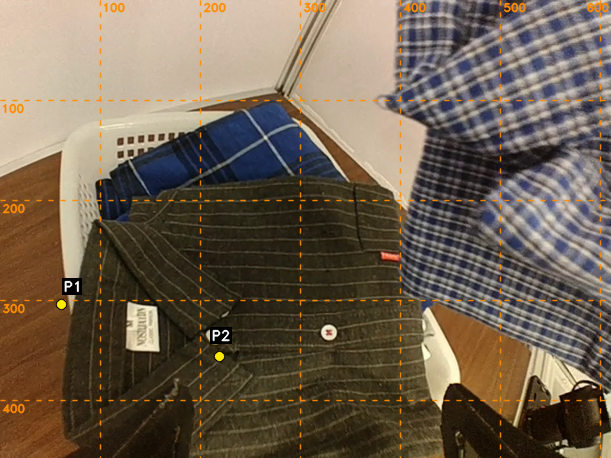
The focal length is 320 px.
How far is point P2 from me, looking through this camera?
Close to 18.6 centimetres.
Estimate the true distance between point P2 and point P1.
About 18.1 centimetres apart.
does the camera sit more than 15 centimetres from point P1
Yes
